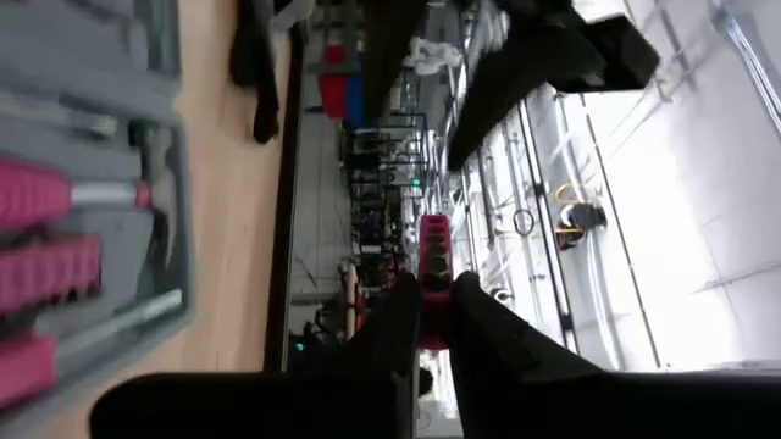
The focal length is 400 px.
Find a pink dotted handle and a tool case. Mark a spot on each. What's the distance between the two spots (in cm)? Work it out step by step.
Pink dotted handle: pixel (33, 188), depth ≈ 13.3 cm
Tool case: pixel (90, 65), depth ≈ 16.0 cm
Offset in the image plane ≈ 5.2 cm
Depth offset = 16.0 - 13.3 = 2.7 cm
Total distance = √(offset in the image plane² + depth offset²) = √(5.2² + 2.7²) = 5.9 cm
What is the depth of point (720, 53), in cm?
248.4
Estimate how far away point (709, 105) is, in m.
2.570
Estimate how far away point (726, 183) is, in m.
2.464
